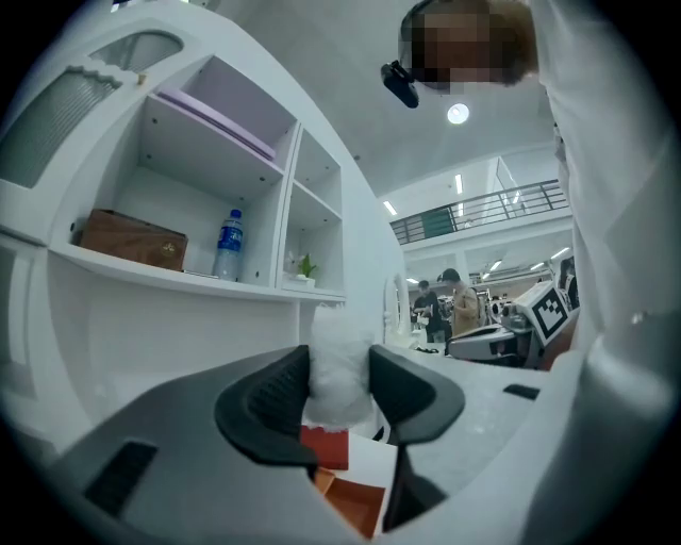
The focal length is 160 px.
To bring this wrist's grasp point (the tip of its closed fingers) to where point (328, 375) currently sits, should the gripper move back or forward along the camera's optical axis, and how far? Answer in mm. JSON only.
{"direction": "back", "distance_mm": 26}

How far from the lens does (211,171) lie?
0.323m

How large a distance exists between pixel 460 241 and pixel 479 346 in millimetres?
4272

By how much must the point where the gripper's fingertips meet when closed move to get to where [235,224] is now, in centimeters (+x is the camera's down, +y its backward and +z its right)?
(-18.2, -28.5, -29.9)

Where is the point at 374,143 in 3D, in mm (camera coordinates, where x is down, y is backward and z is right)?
(-3613, -3817, 977)

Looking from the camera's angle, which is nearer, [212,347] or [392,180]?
[212,347]

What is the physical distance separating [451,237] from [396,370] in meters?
4.420

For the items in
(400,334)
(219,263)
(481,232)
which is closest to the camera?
(219,263)

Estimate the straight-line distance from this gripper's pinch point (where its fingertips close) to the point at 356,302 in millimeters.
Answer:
949

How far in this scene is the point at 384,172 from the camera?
4.542m

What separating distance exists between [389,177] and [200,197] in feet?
17.844

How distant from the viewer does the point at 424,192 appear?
4.486m

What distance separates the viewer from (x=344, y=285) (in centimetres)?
55.8

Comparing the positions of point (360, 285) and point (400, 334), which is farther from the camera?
point (400, 334)

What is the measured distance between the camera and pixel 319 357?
8.9 centimetres

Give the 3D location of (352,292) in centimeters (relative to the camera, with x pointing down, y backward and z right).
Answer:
(14.5, -102.2, 8.4)

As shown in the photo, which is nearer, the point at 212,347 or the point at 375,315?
the point at 212,347

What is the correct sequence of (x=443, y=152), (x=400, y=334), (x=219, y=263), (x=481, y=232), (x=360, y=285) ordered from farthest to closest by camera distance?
(x=443, y=152), (x=481, y=232), (x=400, y=334), (x=360, y=285), (x=219, y=263)

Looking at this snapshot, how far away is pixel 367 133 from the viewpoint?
3561mm

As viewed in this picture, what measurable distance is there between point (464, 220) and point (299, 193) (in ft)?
15.001

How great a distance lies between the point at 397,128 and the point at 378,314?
474.7 cm

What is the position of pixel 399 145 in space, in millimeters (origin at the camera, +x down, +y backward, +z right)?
(-3574, -3756, 1715)

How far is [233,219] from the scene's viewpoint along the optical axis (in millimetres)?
398

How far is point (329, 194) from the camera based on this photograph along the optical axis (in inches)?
27.14

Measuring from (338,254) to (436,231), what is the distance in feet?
13.965

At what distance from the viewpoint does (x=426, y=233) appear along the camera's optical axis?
4.009 metres

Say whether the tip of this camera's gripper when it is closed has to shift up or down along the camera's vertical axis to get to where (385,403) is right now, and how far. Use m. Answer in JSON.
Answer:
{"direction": "down", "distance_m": 0.019}
